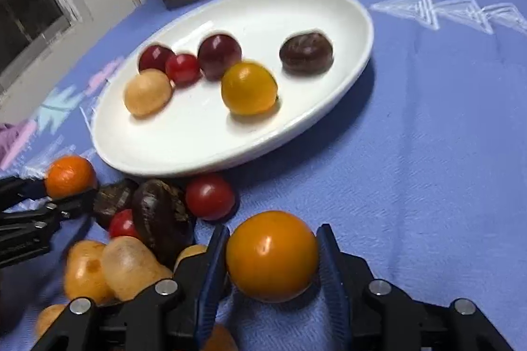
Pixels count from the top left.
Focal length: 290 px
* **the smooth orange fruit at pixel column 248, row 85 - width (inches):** 1.5
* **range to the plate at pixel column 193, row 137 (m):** 0.210
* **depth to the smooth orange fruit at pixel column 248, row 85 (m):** 0.180
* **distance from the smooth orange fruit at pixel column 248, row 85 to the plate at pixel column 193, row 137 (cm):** 6.1
